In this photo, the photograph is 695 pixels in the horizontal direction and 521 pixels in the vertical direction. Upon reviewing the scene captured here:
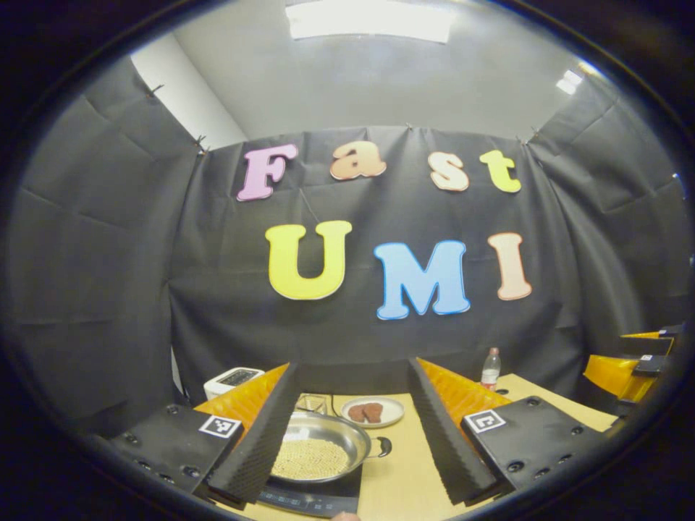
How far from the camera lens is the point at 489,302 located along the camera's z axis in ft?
2.712

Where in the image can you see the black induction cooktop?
[317,498]

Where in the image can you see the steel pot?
(320, 449)

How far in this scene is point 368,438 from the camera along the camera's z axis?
0.360 metres

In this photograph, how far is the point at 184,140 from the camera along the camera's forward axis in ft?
3.313

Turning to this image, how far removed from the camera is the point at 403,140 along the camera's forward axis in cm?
107.9

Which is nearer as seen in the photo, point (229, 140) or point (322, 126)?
point (229, 140)

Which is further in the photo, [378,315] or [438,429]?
[378,315]

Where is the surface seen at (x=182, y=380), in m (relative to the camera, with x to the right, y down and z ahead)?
(-0.823, 0.679, 0.784)

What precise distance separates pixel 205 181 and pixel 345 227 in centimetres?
89.8

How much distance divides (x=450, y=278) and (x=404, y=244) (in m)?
0.250

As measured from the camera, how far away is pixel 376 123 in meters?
2.356

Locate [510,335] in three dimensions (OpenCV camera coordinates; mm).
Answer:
(710, 367, 779)

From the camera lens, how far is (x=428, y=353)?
794 millimetres

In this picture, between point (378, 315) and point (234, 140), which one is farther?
point (234, 140)

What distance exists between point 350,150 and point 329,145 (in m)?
0.133

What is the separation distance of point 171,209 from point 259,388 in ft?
4.141

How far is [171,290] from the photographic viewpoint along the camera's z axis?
866 mm

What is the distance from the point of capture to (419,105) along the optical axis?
1.919m
